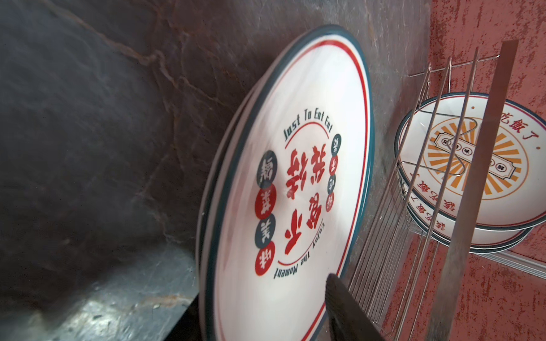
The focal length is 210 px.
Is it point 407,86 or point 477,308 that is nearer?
point 407,86

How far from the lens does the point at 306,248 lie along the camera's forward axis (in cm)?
17.2

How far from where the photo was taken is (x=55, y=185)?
0.232 feet

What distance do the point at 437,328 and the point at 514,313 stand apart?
748mm

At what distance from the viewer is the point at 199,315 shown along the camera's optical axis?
72 millimetres

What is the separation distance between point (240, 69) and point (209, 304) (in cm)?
10.4

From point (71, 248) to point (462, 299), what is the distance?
961 millimetres

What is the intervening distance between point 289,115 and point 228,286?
89 millimetres

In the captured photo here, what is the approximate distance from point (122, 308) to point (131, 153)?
6.5 centimetres

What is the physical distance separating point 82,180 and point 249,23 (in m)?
0.102

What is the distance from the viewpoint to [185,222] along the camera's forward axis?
0.353 ft

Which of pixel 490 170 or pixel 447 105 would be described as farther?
pixel 447 105

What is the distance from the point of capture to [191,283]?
0.117m

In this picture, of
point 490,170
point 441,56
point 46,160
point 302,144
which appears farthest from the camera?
point 441,56

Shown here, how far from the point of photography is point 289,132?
0.124m

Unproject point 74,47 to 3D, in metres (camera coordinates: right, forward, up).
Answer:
(-0.064, 0.067, 0.037)

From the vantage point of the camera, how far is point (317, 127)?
147mm

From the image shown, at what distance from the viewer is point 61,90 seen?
6.7 cm

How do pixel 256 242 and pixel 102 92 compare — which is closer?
pixel 102 92

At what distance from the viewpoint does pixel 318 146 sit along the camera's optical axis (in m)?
0.155

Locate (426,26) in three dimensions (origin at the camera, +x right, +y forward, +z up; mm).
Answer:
(269, 363, 236)

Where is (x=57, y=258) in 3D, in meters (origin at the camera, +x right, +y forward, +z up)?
(-0.077, 0.075, -0.029)

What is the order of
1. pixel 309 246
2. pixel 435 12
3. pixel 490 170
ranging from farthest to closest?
1. pixel 435 12
2. pixel 490 170
3. pixel 309 246
